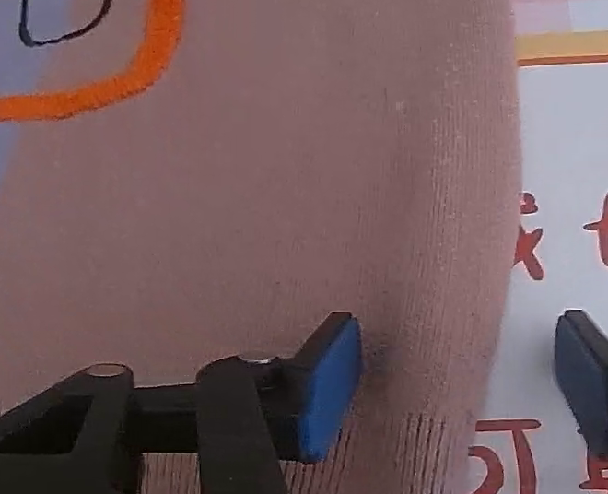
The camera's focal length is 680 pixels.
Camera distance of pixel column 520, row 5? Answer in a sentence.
From the lens, pixel column 520, row 5 is about 8.6 in away.

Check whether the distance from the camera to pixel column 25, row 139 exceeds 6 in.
yes

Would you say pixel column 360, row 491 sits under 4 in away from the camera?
no

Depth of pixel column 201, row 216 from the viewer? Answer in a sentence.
Judging by eye, pixel column 201, row 216 is 7.5 in from the camera.

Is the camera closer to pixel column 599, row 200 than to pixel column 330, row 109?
yes

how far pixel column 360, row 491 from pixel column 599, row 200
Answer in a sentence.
Going straight from pixel column 360, row 491 to pixel column 599, row 200 covers 4.0 in.

